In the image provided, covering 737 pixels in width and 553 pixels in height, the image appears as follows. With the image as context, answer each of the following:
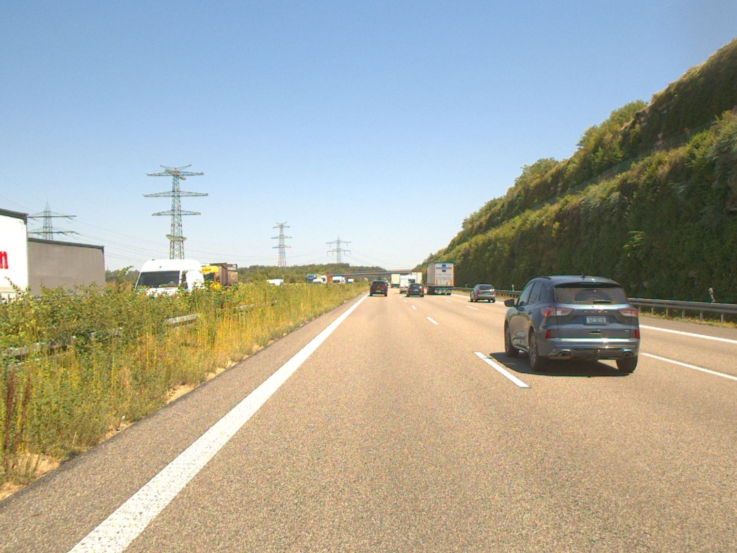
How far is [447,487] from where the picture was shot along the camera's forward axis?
233 inches

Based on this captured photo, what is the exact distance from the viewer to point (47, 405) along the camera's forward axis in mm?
7620

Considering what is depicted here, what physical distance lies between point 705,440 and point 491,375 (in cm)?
560

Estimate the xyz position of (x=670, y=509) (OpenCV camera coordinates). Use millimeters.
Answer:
(2043, 1505, 5231)

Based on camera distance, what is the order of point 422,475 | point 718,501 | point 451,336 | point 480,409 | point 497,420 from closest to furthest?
point 718,501
point 422,475
point 497,420
point 480,409
point 451,336

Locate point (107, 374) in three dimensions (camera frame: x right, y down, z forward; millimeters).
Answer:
(-3265, 1167, 9948)

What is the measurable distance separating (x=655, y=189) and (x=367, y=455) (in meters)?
46.3

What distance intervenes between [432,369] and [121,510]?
29.9 feet

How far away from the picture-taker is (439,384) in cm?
1197

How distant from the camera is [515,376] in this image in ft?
42.5

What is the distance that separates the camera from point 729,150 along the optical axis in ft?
126

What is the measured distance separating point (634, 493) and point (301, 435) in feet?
11.1

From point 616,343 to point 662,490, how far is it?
6.27 metres

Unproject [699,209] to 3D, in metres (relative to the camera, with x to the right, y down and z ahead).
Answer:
(17.44, -3.38, 40.68)

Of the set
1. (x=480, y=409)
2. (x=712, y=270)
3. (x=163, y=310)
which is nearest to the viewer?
(x=480, y=409)

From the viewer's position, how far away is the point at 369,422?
28.6 ft

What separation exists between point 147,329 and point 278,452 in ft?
17.8

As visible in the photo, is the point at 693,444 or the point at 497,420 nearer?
the point at 693,444

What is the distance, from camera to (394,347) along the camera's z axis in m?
18.9

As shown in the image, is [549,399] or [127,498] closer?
[127,498]

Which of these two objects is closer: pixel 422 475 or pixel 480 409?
pixel 422 475

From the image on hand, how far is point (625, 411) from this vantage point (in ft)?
30.4

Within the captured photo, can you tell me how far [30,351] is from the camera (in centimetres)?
789
